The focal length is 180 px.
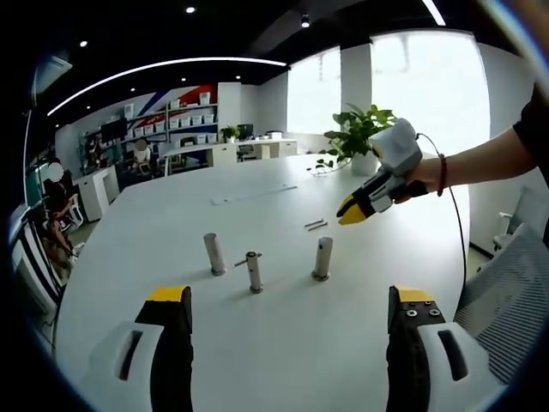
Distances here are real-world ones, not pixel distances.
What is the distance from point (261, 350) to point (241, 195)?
47.3 centimetres

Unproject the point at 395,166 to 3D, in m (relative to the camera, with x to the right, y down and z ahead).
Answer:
(0.162, -0.061, 0.225)

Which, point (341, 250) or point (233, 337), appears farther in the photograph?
point (341, 250)

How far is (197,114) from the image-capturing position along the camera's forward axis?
164.89 inches

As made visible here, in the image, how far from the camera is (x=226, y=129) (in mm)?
3094

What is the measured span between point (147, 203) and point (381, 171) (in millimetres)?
698

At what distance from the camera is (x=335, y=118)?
32.55 inches

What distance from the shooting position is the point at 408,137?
0.200 m

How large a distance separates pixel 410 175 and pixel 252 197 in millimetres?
433

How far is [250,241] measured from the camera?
338 millimetres

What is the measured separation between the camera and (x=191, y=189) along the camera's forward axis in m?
0.639

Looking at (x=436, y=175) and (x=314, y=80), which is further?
(x=314, y=80)

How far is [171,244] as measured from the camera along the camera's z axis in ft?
1.030

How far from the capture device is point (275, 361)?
136 mm

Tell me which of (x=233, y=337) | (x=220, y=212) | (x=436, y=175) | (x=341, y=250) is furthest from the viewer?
(x=220, y=212)

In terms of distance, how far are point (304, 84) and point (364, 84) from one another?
1.757 meters

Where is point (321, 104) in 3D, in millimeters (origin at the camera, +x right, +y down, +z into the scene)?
(721, -2102, 3171)

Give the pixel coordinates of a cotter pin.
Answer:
[244, 261]
